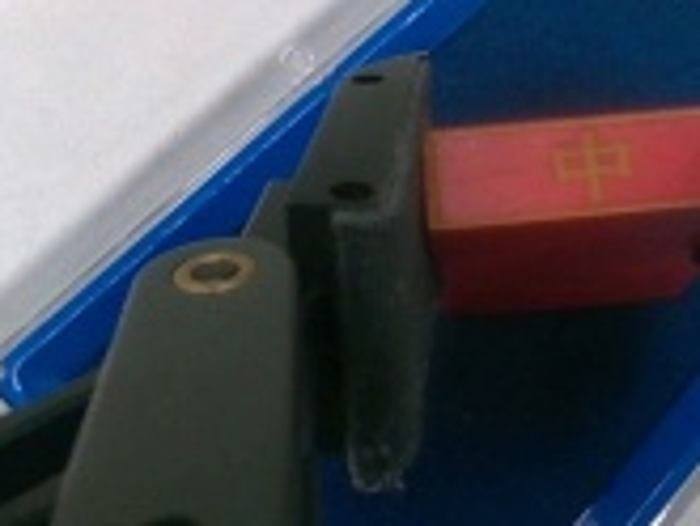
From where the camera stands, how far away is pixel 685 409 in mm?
128

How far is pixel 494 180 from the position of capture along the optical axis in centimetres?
9.7

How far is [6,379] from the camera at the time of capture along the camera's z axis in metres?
0.139

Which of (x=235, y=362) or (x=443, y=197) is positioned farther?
(x=443, y=197)

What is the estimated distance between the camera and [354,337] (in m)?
0.084

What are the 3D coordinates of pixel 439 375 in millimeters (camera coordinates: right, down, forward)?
(13, 16, 134)

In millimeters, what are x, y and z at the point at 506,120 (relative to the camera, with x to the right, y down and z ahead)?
(26, -23, 146)

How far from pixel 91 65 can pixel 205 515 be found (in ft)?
0.431

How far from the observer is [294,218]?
0.271 feet

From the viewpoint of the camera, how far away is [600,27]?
0.149 m

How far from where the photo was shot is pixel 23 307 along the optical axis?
0.160 meters

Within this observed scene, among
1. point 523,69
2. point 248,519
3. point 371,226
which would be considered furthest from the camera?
point 523,69

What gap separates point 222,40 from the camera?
17.2 centimetres

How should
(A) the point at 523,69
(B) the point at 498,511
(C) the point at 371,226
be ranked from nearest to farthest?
(C) the point at 371,226
(B) the point at 498,511
(A) the point at 523,69

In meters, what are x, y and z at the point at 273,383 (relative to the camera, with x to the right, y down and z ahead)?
(-0.005, 0.008, 0.067)

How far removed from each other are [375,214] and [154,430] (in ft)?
0.088

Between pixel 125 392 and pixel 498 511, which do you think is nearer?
pixel 125 392

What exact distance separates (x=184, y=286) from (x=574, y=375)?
0.071 metres

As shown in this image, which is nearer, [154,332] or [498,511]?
[154,332]

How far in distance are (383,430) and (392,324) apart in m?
0.011

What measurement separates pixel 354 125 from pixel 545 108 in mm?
61

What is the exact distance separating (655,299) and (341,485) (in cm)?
5.2

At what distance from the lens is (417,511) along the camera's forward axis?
129 millimetres
